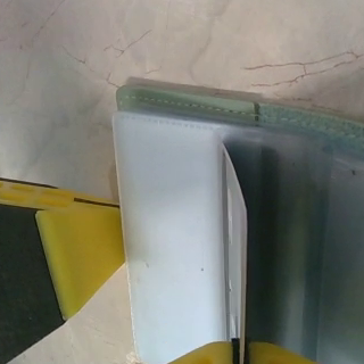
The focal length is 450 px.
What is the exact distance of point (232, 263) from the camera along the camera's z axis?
0.388ft

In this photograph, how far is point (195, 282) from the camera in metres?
0.139

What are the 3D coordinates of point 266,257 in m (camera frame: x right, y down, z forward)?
(0.023, 0.021, 0.120)

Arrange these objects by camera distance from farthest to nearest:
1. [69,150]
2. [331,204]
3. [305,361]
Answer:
[69,150]
[331,204]
[305,361]

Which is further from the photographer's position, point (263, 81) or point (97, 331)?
point (97, 331)

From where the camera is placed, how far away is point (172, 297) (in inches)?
5.89

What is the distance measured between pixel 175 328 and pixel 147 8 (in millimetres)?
103

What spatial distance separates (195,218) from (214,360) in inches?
2.24

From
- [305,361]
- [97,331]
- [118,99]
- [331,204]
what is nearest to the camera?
[305,361]

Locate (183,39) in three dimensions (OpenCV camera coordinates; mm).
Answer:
(1, -40, 128)

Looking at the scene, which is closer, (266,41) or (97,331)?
(266,41)

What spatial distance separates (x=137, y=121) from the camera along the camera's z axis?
0.140 metres

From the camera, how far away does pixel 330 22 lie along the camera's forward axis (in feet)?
0.308

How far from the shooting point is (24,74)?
0.208 metres

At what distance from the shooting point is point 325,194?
104 mm

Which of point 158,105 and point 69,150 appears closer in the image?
point 158,105

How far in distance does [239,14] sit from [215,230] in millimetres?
58

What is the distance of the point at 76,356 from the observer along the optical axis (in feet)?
0.838

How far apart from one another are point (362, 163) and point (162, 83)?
0.227 feet

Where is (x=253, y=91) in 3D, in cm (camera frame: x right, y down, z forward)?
(1.8, -2.3, 11.4)

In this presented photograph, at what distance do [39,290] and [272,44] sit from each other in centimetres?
9.7

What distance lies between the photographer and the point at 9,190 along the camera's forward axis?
0.505 ft

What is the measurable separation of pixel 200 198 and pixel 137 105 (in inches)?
1.66
